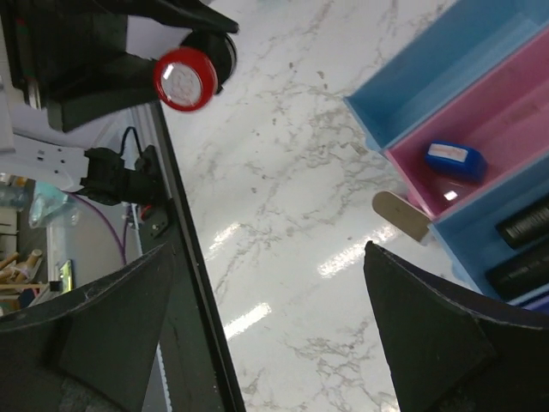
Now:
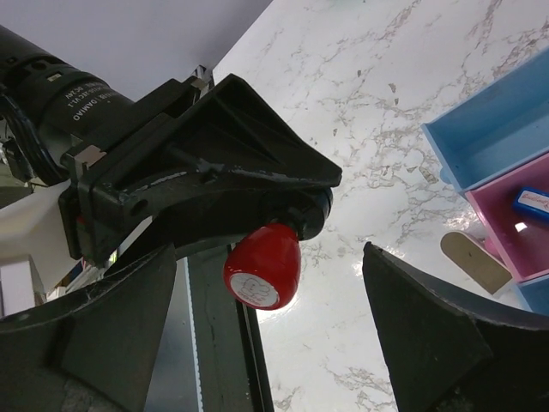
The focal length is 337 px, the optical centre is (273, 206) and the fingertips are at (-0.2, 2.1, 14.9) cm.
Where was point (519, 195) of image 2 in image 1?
[428, 148]
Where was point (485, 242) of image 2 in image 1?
[408, 196]
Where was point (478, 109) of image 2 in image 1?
[390, 80]
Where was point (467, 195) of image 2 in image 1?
[386, 153]
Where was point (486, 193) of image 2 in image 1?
[402, 150]
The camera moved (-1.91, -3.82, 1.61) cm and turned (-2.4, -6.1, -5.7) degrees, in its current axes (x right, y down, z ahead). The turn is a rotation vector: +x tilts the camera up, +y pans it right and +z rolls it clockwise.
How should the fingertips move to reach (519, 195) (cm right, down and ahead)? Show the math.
Same point in image 1: (428, 148)
Lens distortion: small
Without the rotation = (428, 148) rotated by (2.4, 6.1, 5.7) degrees = (481, 148)
Parallax in y = 148 - 195 = -47 px
Pixels from centre = 148 - 206 = -58 px
Depth = (focal length · move down - pixels from centre · move ahead) / parallax = (337 · (-3.82) - (-58) · 1.61) / (-47) = (-1287.34 - (-93.38)) / (-47) = -1193.96 / (-47) = 25.4 cm
Right of the camera ≈ 18.8 cm
Down from the camera ≈ -0.9 cm
From the fingertips = (right, down, depth) - fingertips = (18.8, -0.9, 25.4) - (-0.2, 2.1, 14.9) = (19.0, -3.0, 10.5) cm
If I closed now, would that point be between the fingertips? no
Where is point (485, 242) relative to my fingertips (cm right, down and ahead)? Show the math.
Same point in image 1: (408, 196)
Lens distortion: small
Without the rotation = (408, 196) rotated by (2.4, 6.1, 5.7) degrees = (453, 197)
Parallax in y = 197 - 242 = -45 px
Pixels from centre = 197 - 206 = -9 px
Depth = (focal length · move down - pixels from centre · move ahead) / parallax = (337 · (-3.82) - (-9) · 1.61) / (-45) = (-1287.34 - (-14.49)) / (-45) = -1272.85 / (-45) = 28.3 cm
Right of the camera ≈ 18.1 cm
Down from the camera ≈ 3.1 cm
From the fingertips = (right, down, depth) - fingertips = (18.1, 3.1, 28.3) - (-0.2, 2.1, 14.9) = (18.3, 1.0, 13.4) cm
If I closed now, would that point be between the fingertips? no
